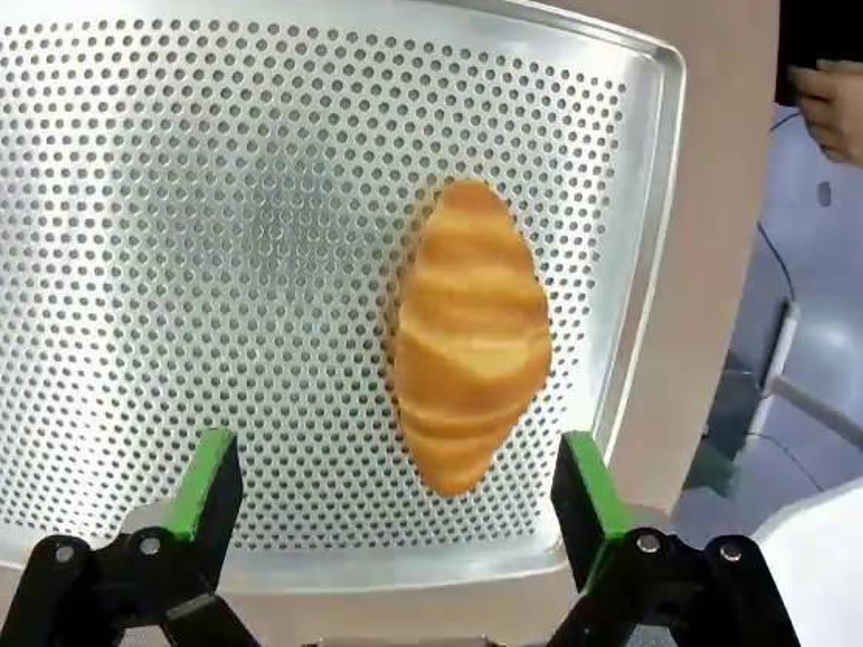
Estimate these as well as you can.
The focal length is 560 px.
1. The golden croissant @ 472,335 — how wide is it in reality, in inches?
About 2.5 in, judging by the image.
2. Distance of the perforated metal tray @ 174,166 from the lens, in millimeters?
215 mm from the camera.
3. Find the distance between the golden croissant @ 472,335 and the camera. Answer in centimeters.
The camera is 21.2 cm from the golden croissant @ 472,335.
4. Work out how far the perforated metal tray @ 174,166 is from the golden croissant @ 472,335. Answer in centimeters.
About 13.8 cm apart.
